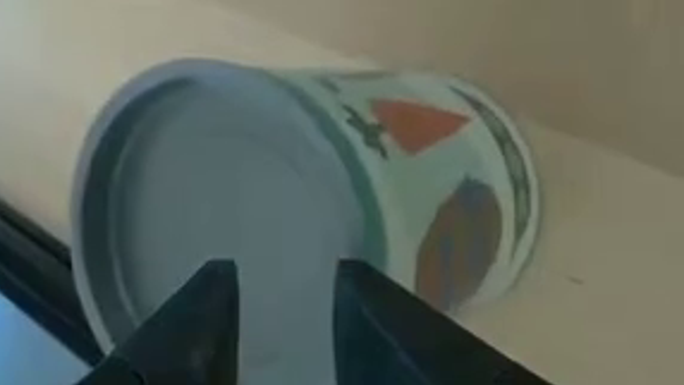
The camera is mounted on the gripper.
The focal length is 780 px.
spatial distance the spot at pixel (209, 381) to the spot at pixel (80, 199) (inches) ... 3.2
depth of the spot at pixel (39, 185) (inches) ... 11.1
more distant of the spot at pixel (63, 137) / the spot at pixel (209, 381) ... spot at pixel (63, 137)
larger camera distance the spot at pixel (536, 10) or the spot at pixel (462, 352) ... spot at pixel (536, 10)
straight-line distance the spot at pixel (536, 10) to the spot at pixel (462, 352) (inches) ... 4.8
